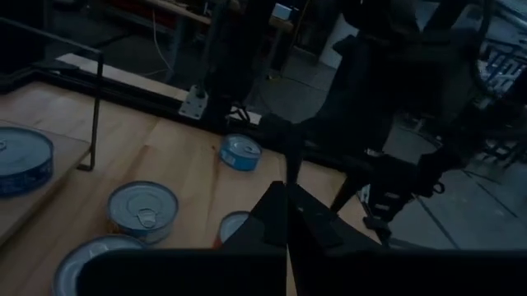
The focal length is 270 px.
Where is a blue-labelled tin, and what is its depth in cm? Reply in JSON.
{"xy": [240, 151], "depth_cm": 53.2}
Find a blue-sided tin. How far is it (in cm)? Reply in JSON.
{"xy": [26, 147], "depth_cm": 29.2}
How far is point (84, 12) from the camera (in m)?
3.659
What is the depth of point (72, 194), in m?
0.351
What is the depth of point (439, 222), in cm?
246.9
